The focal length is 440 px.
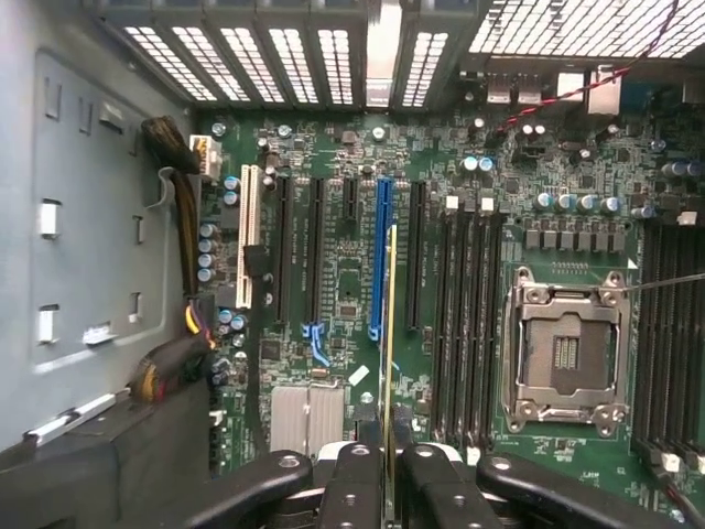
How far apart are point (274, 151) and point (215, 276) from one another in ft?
0.284

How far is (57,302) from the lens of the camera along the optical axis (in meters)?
0.161

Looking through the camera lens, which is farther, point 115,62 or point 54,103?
point 115,62

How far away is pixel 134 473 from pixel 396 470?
0.118 meters

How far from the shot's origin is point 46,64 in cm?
15.0

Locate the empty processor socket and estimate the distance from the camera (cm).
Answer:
[564, 353], 26.5 cm

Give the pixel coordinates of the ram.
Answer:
(390, 332)

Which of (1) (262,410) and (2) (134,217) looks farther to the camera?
(1) (262,410)

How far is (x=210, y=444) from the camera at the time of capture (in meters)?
0.272

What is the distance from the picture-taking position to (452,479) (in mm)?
94

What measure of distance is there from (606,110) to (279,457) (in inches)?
9.63

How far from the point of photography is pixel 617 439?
26.7 centimetres

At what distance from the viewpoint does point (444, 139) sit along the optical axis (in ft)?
0.879

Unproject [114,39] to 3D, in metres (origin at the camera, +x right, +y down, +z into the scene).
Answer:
(-0.102, -0.099, 0.185)

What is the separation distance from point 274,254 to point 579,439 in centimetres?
22.1

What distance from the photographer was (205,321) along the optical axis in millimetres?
256

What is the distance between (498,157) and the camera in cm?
26.7

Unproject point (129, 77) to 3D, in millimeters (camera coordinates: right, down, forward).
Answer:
(-104, -90, 201)

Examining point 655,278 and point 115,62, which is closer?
point 115,62
